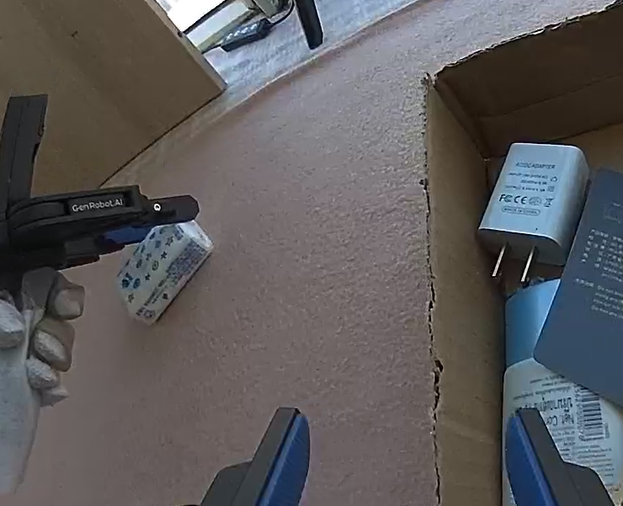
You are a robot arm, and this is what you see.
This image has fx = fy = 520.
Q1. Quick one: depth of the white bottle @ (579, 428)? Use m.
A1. The white bottle @ (579, 428) sits about 0.14 metres away.

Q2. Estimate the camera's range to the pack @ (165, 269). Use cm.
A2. About 37 centimetres from the camera.

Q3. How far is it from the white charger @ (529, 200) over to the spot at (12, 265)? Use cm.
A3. approx 27 centimetres

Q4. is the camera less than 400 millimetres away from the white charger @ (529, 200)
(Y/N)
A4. Y

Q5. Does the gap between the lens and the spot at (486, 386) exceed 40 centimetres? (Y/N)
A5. N

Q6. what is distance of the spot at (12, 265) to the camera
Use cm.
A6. It's 27 centimetres away.

